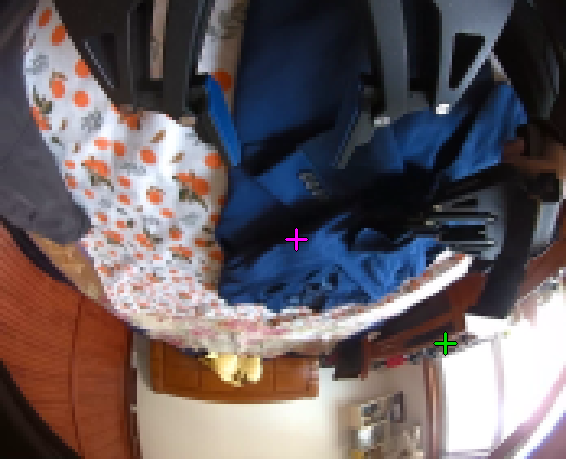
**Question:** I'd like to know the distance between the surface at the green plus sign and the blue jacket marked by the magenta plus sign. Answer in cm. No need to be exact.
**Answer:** 187 cm

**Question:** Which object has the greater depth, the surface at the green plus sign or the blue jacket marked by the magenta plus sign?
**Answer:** the surface at the green plus sign

